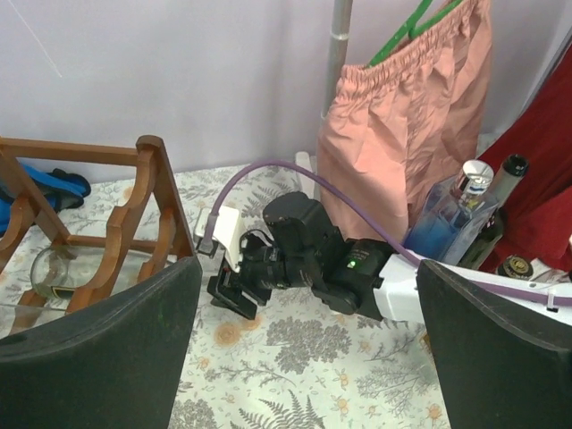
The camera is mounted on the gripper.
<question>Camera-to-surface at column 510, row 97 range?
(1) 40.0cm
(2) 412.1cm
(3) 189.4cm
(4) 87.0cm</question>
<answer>4</answer>
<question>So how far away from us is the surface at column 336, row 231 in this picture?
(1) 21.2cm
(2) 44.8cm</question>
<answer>2</answer>
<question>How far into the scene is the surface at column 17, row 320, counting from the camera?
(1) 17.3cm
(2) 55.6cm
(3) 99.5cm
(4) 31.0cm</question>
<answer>2</answer>
